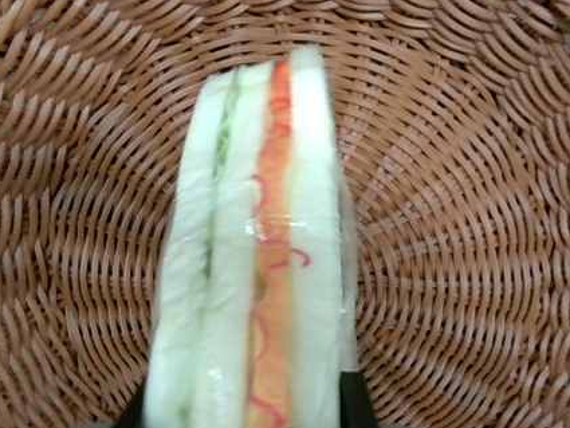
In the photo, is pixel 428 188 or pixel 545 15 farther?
pixel 428 188

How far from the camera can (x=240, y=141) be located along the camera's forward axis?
15.7cm

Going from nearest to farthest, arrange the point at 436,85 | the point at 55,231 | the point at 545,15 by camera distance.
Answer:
the point at 545,15 < the point at 436,85 < the point at 55,231

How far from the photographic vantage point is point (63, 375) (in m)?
0.234

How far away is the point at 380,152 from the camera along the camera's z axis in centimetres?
21.5

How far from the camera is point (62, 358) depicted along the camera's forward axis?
0.779 feet

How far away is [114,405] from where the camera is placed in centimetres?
23.8

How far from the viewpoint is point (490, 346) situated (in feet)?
0.722

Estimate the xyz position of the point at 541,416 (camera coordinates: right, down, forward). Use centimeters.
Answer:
(10.9, 8.6, 21.5)

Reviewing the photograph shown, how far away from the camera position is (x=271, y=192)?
0.146 meters

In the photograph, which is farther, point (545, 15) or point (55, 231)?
point (55, 231)

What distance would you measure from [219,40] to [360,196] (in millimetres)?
85

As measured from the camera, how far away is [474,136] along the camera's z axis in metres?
0.210

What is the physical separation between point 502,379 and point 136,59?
0.675 ft

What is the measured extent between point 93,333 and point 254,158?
0.431 ft

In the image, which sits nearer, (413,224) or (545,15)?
(545,15)

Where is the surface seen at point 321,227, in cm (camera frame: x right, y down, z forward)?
(1.0, 0.4, 14.2)

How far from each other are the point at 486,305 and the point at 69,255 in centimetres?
18.2

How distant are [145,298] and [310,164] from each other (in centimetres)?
11.8

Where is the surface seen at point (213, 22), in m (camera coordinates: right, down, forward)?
(-0.028, -0.076, 0.209)

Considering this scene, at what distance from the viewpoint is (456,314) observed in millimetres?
220

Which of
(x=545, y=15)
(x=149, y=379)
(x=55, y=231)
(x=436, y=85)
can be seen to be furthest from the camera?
(x=55, y=231)

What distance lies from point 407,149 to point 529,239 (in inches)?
2.54
